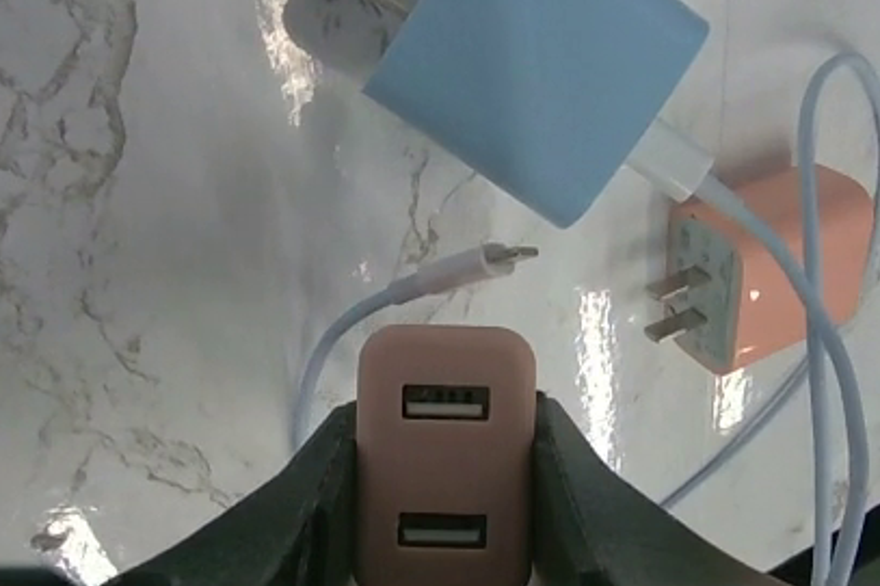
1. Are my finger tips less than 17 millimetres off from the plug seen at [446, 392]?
Nope
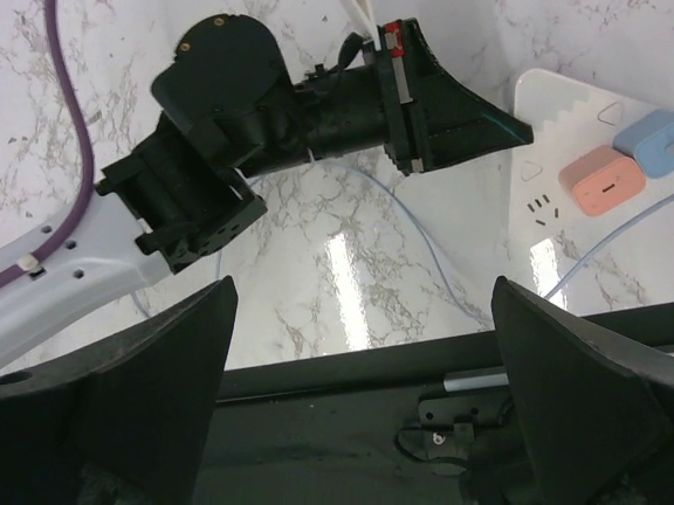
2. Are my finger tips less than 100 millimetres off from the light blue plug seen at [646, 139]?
Nope
